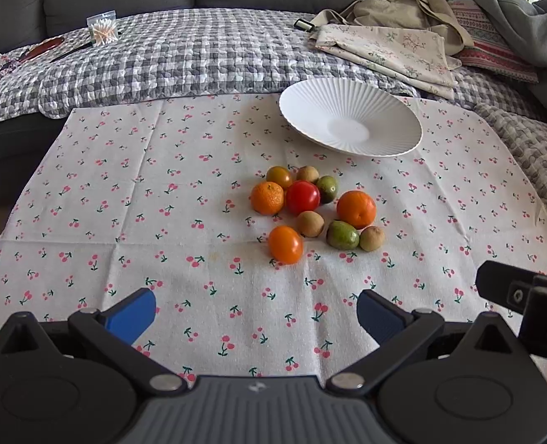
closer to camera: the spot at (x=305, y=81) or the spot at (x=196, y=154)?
spot at (x=196, y=154)
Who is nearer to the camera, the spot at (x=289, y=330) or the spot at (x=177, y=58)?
spot at (x=289, y=330)
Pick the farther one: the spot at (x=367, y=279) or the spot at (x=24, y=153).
spot at (x=24, y=153)
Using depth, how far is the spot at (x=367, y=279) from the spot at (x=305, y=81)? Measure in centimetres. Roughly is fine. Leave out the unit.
34
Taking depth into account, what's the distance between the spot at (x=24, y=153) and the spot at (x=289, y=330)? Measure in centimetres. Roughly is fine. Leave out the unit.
66
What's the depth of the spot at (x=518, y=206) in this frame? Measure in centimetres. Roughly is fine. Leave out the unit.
37
